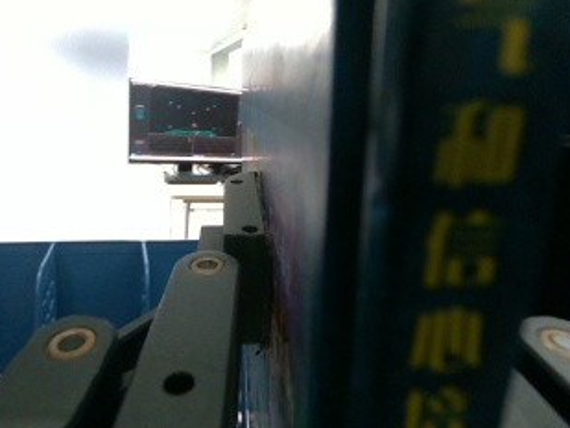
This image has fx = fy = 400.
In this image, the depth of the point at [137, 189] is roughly 1.669 metres.
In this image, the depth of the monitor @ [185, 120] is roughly 1.806 metres.
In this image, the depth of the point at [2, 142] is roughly 1.310 metres.
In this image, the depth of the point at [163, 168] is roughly 1.749 metres.
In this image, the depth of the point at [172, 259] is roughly 0.406 metres.
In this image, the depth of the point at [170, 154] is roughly 1.789 metres.
